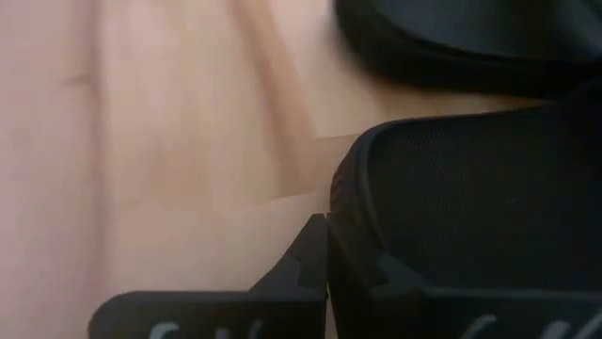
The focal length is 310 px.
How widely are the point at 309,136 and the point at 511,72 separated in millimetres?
115

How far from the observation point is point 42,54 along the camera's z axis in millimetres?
139

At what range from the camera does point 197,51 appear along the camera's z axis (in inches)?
6.15

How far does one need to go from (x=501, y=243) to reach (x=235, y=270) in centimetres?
10.2

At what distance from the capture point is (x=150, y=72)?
146mm

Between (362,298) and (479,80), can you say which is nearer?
(362,298)

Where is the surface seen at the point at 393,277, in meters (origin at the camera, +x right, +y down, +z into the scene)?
(0.020, 0.022, 0.063)

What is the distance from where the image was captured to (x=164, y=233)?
117mm

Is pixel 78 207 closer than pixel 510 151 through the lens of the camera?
Yes

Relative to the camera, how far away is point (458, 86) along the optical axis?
0.167m

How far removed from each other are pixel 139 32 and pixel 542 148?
0.204 meters

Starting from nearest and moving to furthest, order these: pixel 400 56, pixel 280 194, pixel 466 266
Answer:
pixel 466 266, pixel 280 194, pixel 400 56

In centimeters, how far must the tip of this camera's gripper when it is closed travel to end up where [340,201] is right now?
1.4

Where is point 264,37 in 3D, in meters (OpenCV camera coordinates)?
(-0.019, -0.074, 0.169)

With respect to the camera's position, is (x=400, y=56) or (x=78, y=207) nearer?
(x=78, y=207)

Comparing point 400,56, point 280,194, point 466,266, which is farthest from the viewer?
point 400,56

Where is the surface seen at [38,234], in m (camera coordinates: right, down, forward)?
(-0.094, 0.023, 0.109)

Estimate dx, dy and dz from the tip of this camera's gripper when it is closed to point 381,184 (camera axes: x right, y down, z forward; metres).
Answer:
(0.022, -0.013, 0.010)

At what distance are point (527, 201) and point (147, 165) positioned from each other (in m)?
0.159

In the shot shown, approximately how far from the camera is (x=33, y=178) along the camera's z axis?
0.116m

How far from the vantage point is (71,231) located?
11.1cm

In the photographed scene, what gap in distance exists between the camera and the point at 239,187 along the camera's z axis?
0.130 meters

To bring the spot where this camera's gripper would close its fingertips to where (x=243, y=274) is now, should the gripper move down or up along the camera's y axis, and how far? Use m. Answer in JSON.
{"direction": "down", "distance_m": 0.021}

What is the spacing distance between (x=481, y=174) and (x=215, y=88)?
0.415 ft

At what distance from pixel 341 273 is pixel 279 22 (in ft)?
0.493

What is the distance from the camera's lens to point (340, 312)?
8.1 cm

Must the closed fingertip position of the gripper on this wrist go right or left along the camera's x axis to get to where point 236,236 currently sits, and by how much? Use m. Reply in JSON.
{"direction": "left", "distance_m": 0.035}
